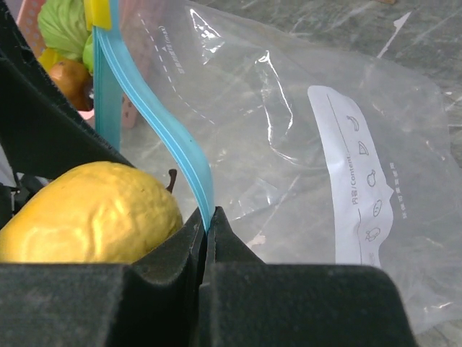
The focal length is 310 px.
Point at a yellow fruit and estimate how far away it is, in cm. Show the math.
Pixel: (98, 218)
Edge pixels: (19, 212), (180, 212)
Size in the image = 180 − 19 = 161 px
True size ≈ 5.7 cm
Depth = focal length × true size ÷ size in the image = 310 × 5.7 ÷ 161 = 11.0 cm
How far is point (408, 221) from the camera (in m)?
0.306
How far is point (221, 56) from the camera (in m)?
0.404
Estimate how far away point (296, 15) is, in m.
0.391
